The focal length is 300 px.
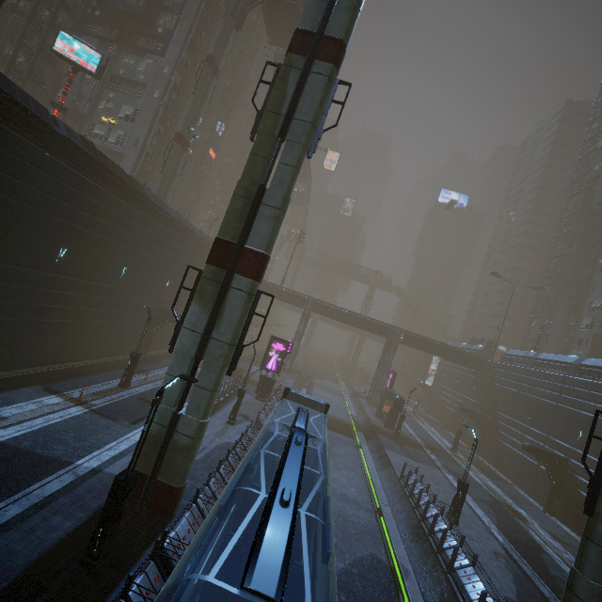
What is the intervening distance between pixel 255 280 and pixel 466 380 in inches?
1846

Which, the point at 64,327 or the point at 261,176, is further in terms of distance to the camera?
the point at 64,327

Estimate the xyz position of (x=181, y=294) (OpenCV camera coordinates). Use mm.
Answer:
(-13360, -681, 33531)

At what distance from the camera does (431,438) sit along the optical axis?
37.2m

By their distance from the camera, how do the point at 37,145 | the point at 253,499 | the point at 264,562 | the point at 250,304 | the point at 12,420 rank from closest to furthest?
1. the point at 264,562
2. the point at 253,499
3. the point at 250,304
4. the point at 12,420
5. the point at 37,145

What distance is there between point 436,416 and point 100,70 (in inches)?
2488

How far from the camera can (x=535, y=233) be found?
7225 centimetres

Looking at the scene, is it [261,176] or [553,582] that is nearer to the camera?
[261,176]

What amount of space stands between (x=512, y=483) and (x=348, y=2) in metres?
40.7

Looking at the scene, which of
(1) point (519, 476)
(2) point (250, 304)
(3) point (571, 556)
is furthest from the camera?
(1) point (519, 476)

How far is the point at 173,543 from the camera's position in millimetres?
9172

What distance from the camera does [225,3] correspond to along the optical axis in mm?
41125

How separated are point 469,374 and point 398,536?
37.4 meters

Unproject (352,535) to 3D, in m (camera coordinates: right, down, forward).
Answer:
(2.61, 11.94, 15.31)

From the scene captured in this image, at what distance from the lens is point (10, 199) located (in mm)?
14312

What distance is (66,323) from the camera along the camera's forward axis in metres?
19.8

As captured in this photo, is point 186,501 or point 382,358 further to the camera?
point 382,358

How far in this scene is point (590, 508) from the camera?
9961 mm

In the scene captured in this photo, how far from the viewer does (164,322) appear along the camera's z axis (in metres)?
29.1

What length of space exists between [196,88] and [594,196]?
64.8m

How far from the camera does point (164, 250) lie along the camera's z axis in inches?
1092

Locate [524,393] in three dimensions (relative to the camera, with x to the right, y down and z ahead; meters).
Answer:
(24.77, 10.27, 33.38)

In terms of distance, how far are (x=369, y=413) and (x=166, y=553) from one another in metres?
33.5
